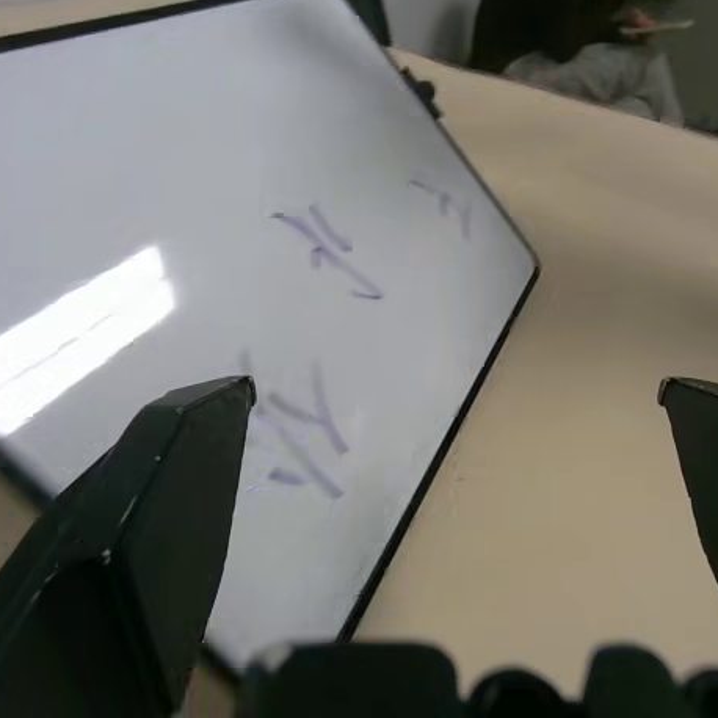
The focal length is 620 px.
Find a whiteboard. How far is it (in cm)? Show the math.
Location: (215, 192)
Edges: (6, 51), (421, 483)
Size in pixels = sqrt((421 - 6)^2 + (483 - 51)^2) = 599 px
Physical size: about 19.0 cm
Distance = focal length * physical size / size in pixels = 620 * 19.0 / 599 = 19.7 cm
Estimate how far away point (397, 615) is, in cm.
19.7
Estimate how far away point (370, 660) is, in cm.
5.0
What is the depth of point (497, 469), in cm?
25.0
